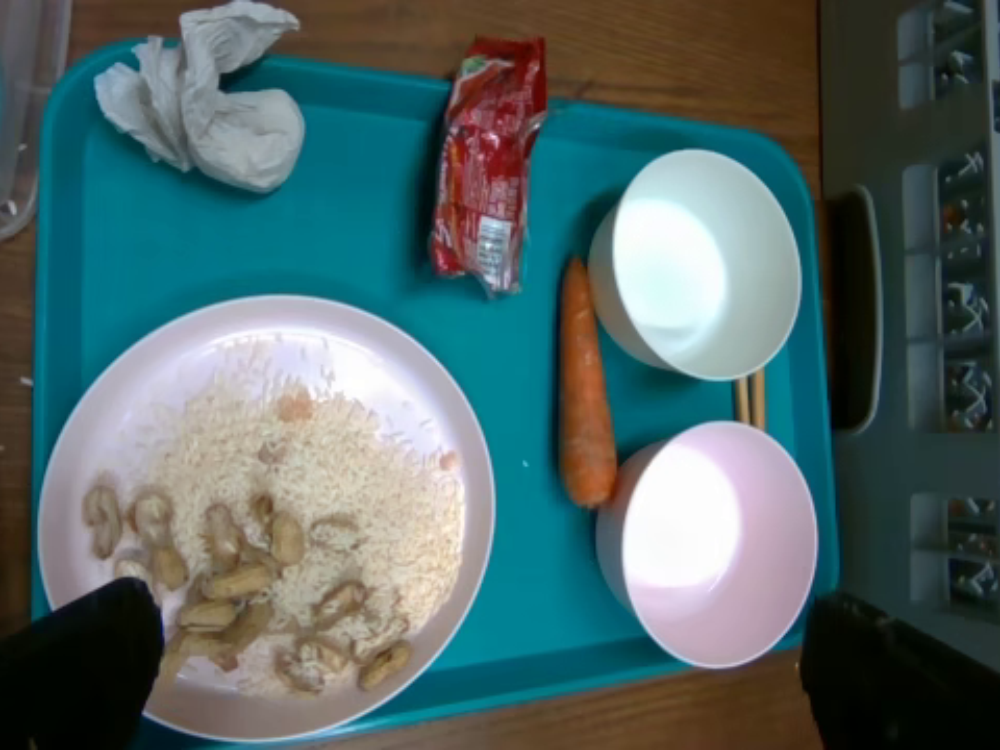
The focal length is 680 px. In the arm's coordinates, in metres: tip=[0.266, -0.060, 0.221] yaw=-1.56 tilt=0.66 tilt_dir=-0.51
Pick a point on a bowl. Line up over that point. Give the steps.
Bowl: pixel (705, 521)
Where the gripper would land: (298, 501)
Error right in the image ≈ 0.217 m
Error up in the image ≈ -0.014 m
Image right, in the arm's axes = (cos(yaw), sin(yaw)) = (cos(-1.56), sin(-1.56)) = (0.011, -1.000)
Image up, in the arm's axes = (-sin(yaw), cos(yaw)) = (1.000, 0.011)
Move = error right · image right + error up · image up = 0.217 · (0.011, -1.000) + (-0.014) · (1.000, 0.011) = (-0.012, -0.217) m
New position = tip + move = (0.266, -0.060) + (-0.012, -0.217) = (0.254, -0.277) m
Distance to move = √((-0.012)² + (-0.217)²) = 0.217 m
Lined up to begin with (within 0.02 m)? 0.217 ≥ 0.02, so no
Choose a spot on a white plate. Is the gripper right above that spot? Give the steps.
White plate: pixel (321, 340)
Where the gripper would land: (298, 501)
Error right in the image ≈ 0.007 m
Error up in the image ≈ 0.071 m
Image right, in the arm's axes = (cos(yaw), sin(yaw)) = (cos(-1.56), sin(-1.56)) = (0.011, -1.000)
Image up, in the arm's axes = (-sin(yaw), cos(yaw)) = (1.000, 0.011)
Move = error right · image right + error up · image up = 0.007 · (0.011, -1.000) + 0.071 · (1.000, 0.011) = (0.071, -0.006) m
New position = tip + move = (0.266, -0.060) + (0.071, -0.006) = (0.337, -0.066) m
Distance to move = √(0.071² + (-0.006)²) = 0.071 m
Lined up (within 0.02 m)? 0.071 ≥ 0.02, so no
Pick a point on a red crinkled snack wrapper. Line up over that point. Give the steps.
Red crinkled snack wrapper: pixel (496, 101)
Where the gripper would land: (298, 501)
Error right in the image ≈ 0.086 m
Error up in the image ≈ 0.196 m
Image right, in the arm's axes = (cos(yaw), sin(yaw)) = (cos(-1.56), sin(-1.56)) = (0.011, -1.000)
Image up, in the arm's axes = (-sin(yaw), cos(yaw)) = (1.000, 0.011)
Move = error right · image right + error up · image up = 0.086 · (0.011, -1.000) + 0.196 · (1.000, 0.011) = (0.197, -0.084) m
New position = tip + move = (0.266, -0.060) + (0.197, -0.084) = (0.463, -0.144) m
Distance to move = √(0.197² + (-0.084)²) = 0.214 m
Lined up to begin with (within 0.02 m)? 0.214 ≥ 0.02, so no
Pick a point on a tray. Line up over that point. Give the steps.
Tray: pixel (163, 242)
Where the gripper would land: (298, 501)
Error right in the image ≈ -0.062 m
Error up in the image ≈ 0.112 m
Image right, in the arm's axes = (cos(yaw), sin(yaw)) = (cos(-1.56), sin(-1.56)) = (0.011, -1.000)
Image up, in the arm's axes = (-sin(yaw), cos(yaw)) = (1.000, 0.011)
Move = error right · image right + error up · image up = -0.062 · (0.011, -1.000) + 0.112 · (1.000, 0.011) = (0.111, 0.063) m
New position = tip + move = (0.266, -0.060) + (0.111, 0.063) = (0.377, 0.003) m
Distance to move = √(0.111² + 0.063²) = 0.128 m
Lined up to begin with (within 0.02 m)? 0.128 ≥ 0.02, so no
